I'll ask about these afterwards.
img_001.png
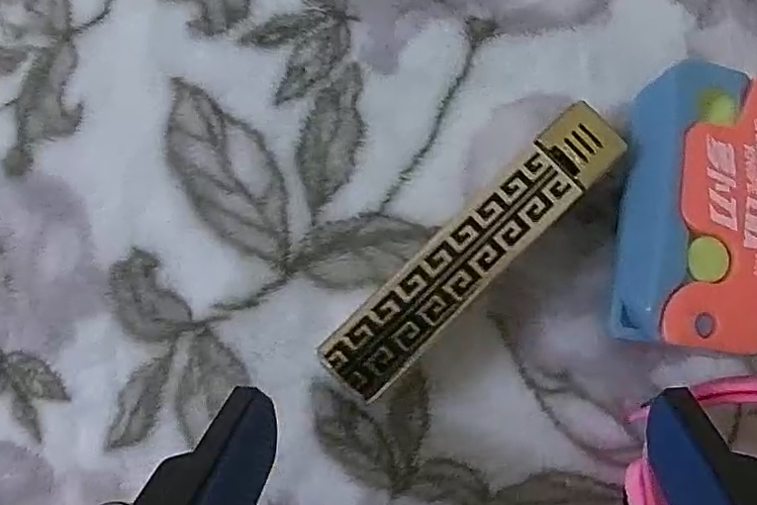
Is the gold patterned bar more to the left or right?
Right
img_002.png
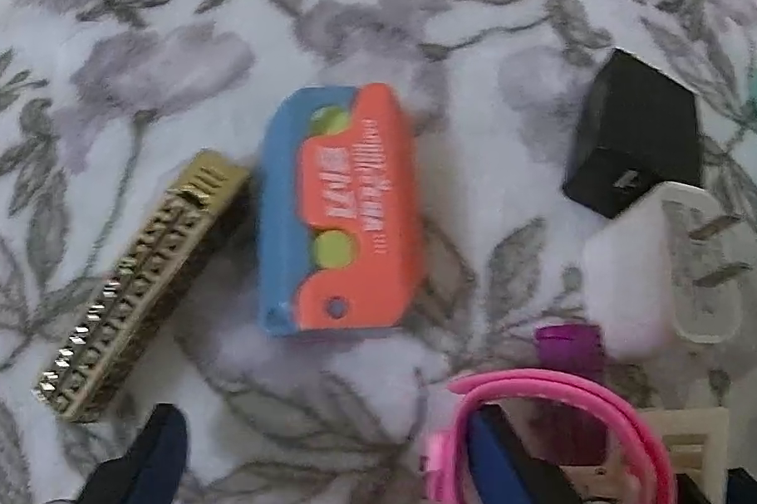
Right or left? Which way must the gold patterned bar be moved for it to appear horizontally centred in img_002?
Right
